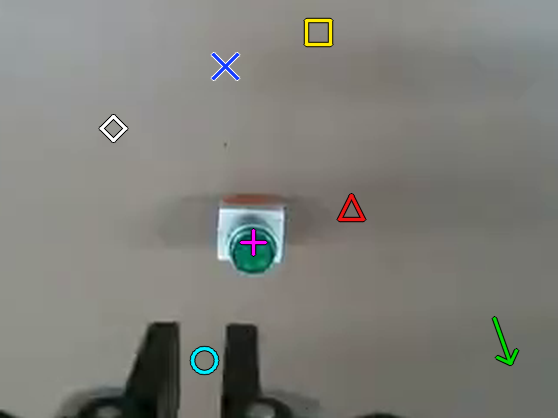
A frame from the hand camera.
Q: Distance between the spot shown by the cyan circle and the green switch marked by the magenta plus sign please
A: 124 millimetres
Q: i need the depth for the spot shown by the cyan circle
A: 442 millimetres
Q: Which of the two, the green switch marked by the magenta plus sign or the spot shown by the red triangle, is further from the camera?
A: The spot shown by the red triangle
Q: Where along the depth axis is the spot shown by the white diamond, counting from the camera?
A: 400 millimetres
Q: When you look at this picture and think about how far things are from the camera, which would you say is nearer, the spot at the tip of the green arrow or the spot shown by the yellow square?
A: The spot shown by the yellow square
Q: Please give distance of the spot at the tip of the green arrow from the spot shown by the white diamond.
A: 299 millimetres
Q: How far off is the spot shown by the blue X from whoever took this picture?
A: 397 millimetres
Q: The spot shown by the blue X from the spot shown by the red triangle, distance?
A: 118 millimetres
